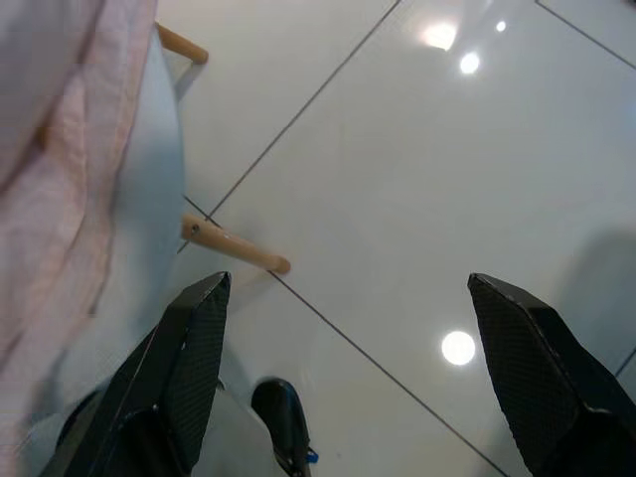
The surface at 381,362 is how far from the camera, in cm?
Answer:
61.3 centimetres
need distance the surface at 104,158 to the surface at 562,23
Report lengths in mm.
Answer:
765 millimetres
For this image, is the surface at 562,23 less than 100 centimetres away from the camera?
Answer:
Yes
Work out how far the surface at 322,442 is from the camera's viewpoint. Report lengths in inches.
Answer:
23.6 inches
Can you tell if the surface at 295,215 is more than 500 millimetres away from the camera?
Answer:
Yes
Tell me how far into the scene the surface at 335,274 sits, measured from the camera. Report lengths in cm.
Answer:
64.1 centimetres
